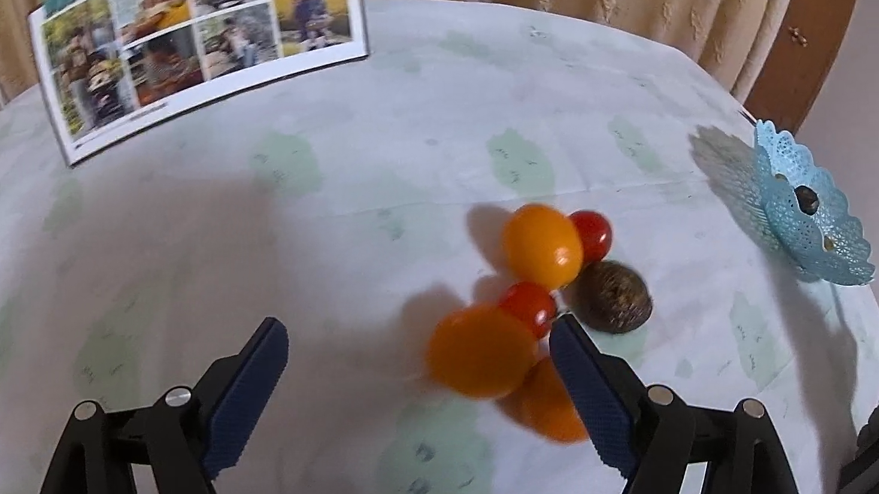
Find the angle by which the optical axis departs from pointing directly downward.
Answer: 36 degrees
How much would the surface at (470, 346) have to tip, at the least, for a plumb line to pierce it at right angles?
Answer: 17 degrees
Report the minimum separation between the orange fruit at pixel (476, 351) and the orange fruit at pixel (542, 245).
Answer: 3 centimeters
